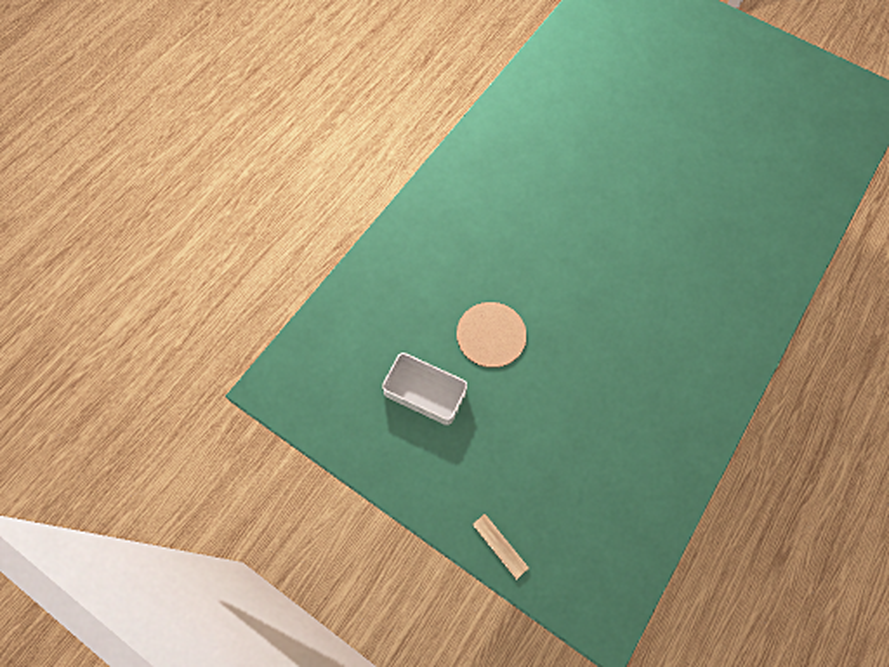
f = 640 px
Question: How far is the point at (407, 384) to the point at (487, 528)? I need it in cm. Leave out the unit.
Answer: 21.8

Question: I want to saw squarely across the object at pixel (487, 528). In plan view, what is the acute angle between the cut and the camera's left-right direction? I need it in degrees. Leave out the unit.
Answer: 42

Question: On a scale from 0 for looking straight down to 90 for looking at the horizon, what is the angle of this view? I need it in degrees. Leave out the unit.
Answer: 22

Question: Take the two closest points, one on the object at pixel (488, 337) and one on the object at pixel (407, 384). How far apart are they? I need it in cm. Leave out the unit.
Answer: 3.9

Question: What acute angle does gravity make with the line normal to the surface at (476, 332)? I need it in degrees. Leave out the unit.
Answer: 0

